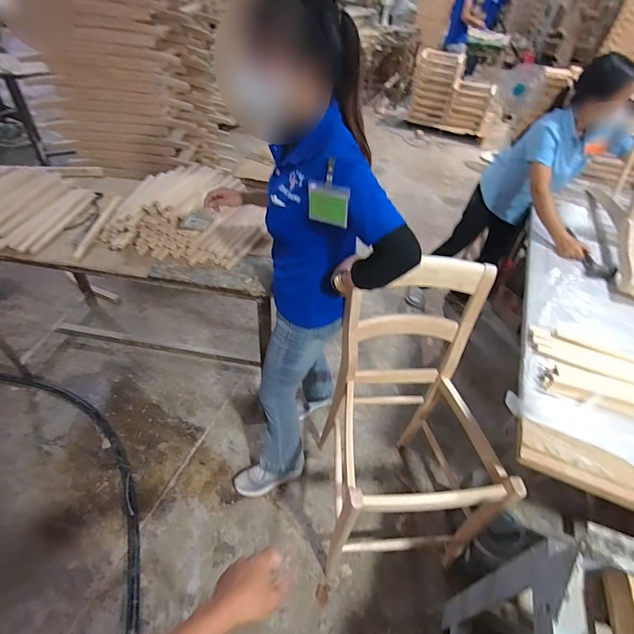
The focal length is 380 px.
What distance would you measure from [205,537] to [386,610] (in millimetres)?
674

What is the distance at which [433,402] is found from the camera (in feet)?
4.329

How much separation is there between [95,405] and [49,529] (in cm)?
51.0

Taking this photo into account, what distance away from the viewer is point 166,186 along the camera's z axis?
1362 millimetres

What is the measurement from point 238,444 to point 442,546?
891 millimetres

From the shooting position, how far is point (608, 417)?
950 millimetres

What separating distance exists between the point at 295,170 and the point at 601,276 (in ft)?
3.890

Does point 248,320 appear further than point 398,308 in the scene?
No

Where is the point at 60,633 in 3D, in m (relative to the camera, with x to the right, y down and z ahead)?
(-0.786, 0.968, 1.154)

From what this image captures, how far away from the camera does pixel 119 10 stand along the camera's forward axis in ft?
4.995

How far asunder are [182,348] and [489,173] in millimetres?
1759

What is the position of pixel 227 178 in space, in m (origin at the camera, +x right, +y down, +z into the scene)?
(-0.338, -0.522, 1.420)

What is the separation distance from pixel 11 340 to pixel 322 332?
5.655ft

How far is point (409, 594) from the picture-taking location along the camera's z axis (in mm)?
1285

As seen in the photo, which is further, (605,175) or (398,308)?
(398,308)

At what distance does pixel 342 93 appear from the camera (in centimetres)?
78.5

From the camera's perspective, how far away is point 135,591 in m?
1.210

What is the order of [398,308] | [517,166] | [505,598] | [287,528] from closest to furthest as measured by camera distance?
[505,598], [287,528], [517,166], [398,308]

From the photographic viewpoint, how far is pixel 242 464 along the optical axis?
5.193 feet

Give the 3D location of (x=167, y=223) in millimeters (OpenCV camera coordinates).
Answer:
(-476, -297, 1198)

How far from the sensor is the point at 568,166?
5.188 feet

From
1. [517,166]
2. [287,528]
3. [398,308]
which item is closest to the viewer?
[287,528]

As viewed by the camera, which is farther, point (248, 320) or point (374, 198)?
point (248, 320)
